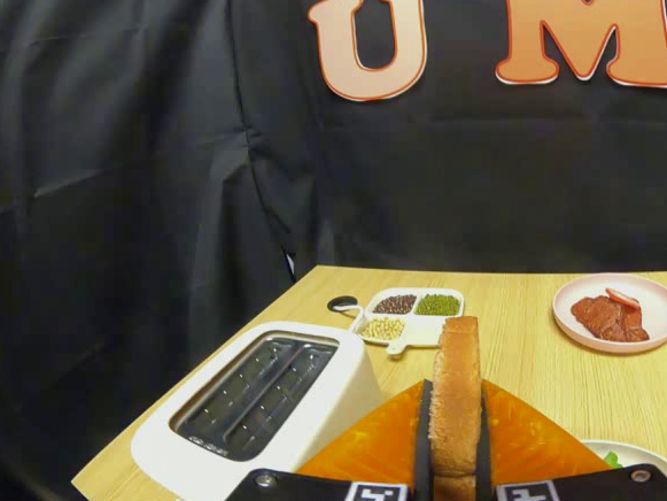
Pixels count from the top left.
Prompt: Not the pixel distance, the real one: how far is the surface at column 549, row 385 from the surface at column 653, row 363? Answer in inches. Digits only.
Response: 5.9

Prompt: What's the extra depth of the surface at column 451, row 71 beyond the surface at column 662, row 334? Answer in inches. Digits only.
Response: 11.7

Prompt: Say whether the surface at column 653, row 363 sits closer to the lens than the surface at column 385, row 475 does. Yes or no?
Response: no

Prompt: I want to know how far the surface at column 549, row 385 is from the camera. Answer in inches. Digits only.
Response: 14.6

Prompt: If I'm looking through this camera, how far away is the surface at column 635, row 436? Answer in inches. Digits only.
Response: 9.7

